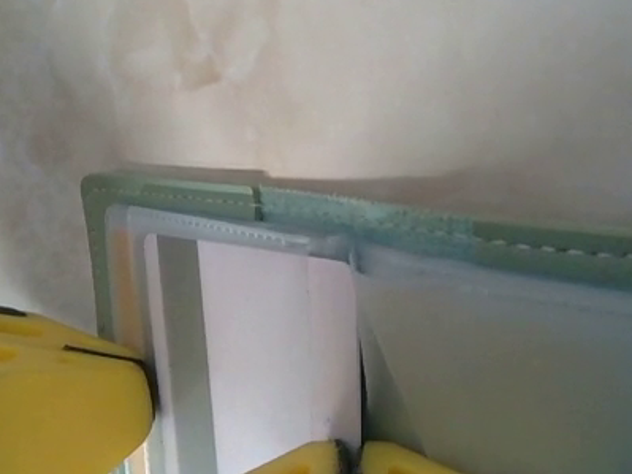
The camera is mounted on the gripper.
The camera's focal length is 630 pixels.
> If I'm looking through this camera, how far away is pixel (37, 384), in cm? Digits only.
10.8
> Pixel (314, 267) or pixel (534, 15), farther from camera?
pixel (314, 267)
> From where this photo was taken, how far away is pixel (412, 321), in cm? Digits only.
8.8
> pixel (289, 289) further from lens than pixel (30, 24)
No.
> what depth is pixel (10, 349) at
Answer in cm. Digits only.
11.8
